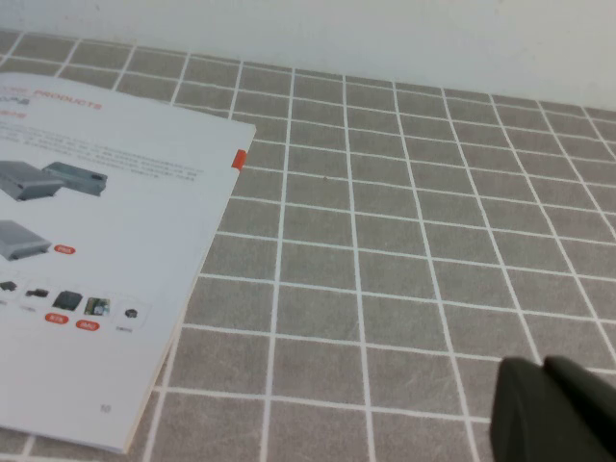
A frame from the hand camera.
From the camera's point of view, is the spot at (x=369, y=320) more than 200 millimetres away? Yes.
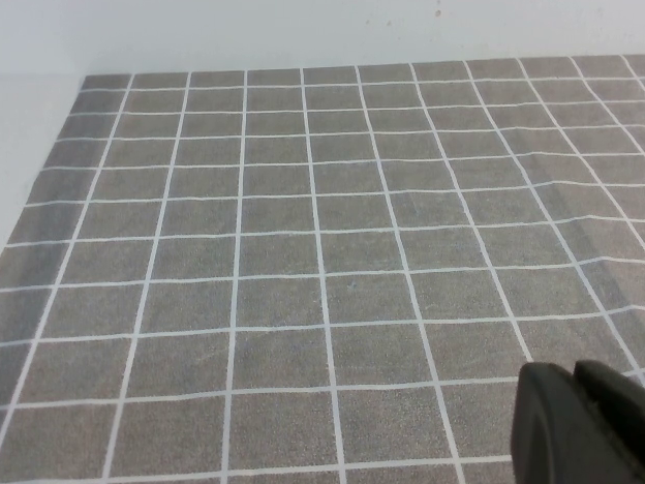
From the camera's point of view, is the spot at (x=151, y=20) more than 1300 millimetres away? No.
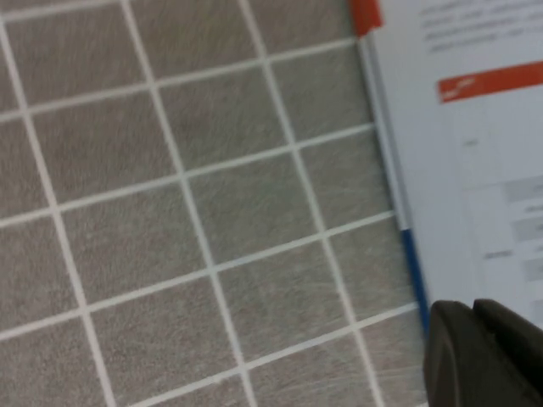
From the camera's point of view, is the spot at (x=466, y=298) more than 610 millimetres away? No.
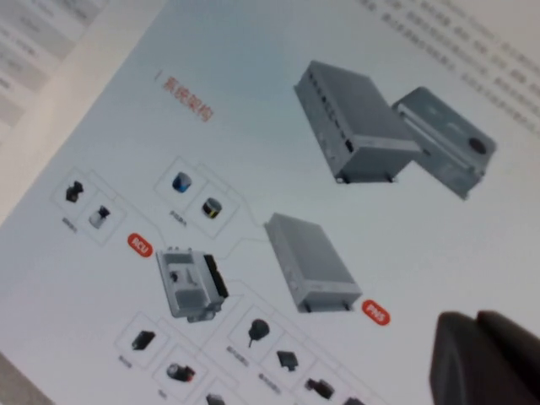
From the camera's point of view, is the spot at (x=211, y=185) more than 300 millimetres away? No.
